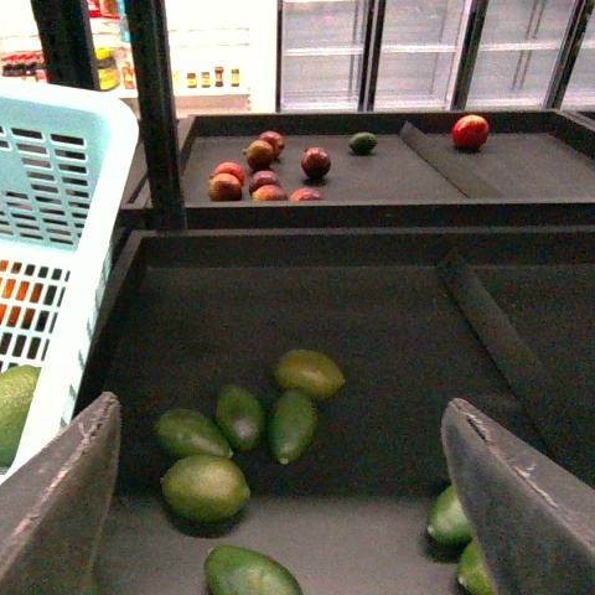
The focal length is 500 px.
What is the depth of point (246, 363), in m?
0.703
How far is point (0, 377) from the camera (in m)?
0.373
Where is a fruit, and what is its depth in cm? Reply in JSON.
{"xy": [205, 489], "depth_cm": 50.0}
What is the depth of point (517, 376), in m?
0.663
